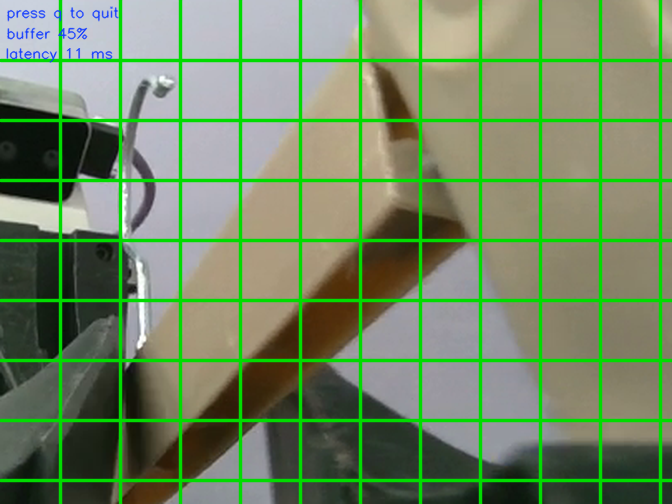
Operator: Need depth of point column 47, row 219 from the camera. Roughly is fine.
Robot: about 27 centimetres
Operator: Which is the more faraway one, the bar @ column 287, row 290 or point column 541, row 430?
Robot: point column 541, row 430
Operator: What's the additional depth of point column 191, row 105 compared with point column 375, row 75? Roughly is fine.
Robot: about 61 centimetres
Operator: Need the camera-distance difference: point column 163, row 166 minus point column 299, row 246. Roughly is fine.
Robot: about 61 centimetres
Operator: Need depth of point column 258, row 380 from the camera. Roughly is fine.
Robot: about 9 centimetres
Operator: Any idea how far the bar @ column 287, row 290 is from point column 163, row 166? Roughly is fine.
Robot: about 64 centimetres
